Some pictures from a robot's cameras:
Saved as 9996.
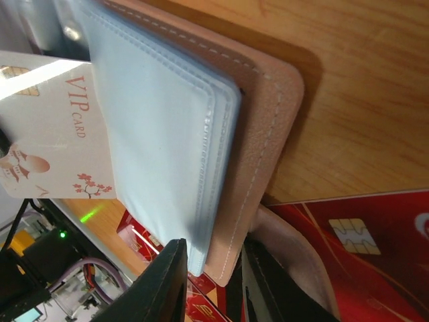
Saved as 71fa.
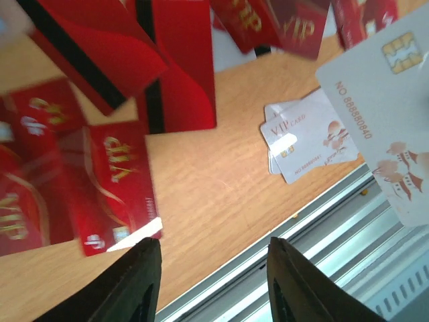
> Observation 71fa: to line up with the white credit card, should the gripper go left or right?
Right
